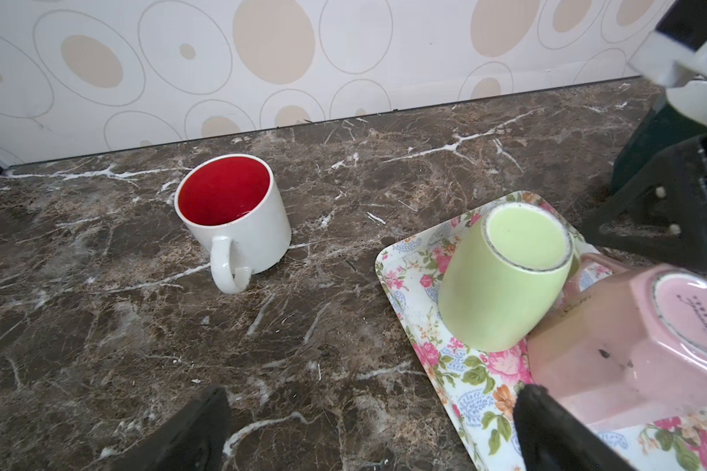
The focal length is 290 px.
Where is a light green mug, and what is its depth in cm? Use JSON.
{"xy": [509, 266], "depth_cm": 18.2}
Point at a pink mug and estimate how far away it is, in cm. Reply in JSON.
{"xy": [643, 347], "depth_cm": 15.5}
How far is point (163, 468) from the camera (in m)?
0.07
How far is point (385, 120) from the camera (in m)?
0.45
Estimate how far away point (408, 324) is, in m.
0.26
